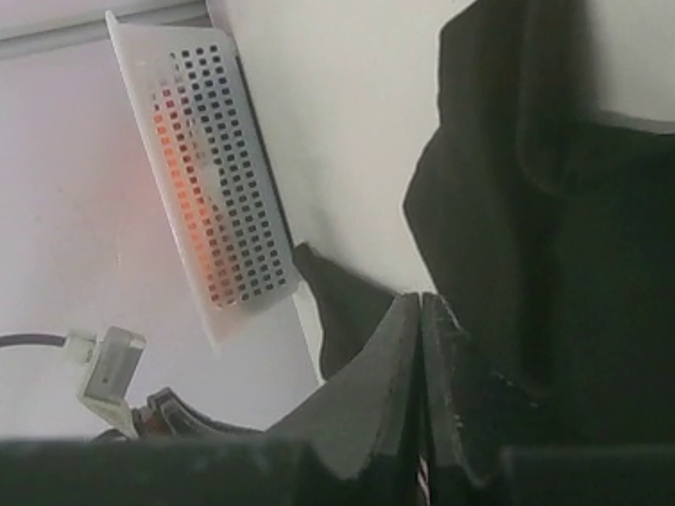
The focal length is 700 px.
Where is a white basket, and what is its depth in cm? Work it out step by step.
Pixel: (179, 70)
Edges: (167, 27), (255, 312)
Apparent size = sqrt((255 - 167)^2 + (312 - 27)^2) = 298 px
Physical size: about 28.6 cm
Distance from the camera = focal length * physical size / apparent size = 700 * 28.6 / 298 = 67.2 cm
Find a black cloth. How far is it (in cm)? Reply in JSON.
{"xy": [586, 245], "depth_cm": 17.8}
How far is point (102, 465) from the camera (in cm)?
3.5
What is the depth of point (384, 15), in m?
0.28
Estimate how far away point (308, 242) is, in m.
0.63
